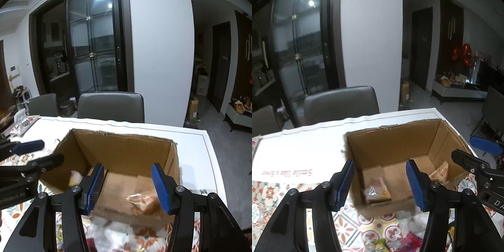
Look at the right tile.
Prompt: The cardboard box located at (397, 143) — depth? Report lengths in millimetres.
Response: 280mm.

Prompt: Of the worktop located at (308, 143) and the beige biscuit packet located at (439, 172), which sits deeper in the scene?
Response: The worktop.

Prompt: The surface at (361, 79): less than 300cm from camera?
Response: Yes.

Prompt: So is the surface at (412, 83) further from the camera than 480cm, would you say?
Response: No.

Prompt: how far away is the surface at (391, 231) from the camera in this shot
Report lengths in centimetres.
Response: 19.4cm.

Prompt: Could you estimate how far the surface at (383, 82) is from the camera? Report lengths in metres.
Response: 1.247m.

